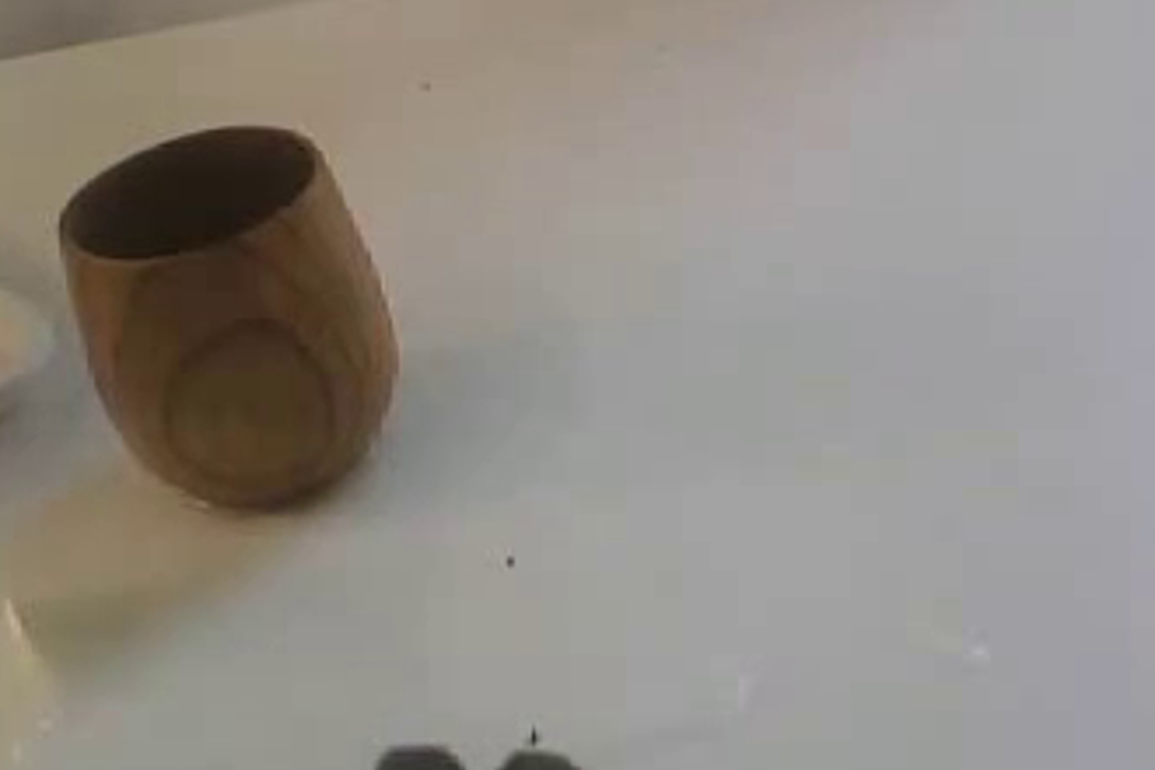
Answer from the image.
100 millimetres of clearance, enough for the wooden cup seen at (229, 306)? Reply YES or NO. YES
